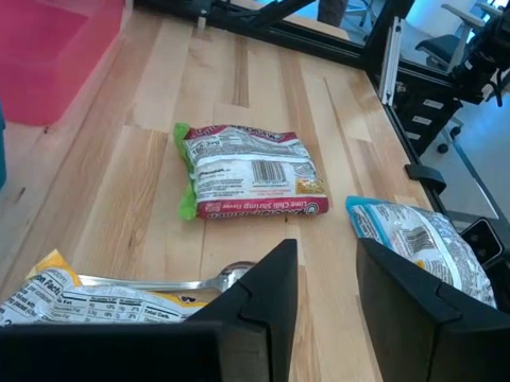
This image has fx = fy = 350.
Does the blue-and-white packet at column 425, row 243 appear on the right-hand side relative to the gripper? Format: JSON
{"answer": true}
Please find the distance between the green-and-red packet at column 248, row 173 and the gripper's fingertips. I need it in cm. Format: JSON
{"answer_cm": 20.3}
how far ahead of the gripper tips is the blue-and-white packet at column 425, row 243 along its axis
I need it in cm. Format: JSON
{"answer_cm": 18.2}
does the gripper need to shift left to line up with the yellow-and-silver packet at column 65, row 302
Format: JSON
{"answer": true}
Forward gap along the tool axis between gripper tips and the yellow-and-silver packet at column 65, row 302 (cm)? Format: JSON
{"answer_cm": 5.9}
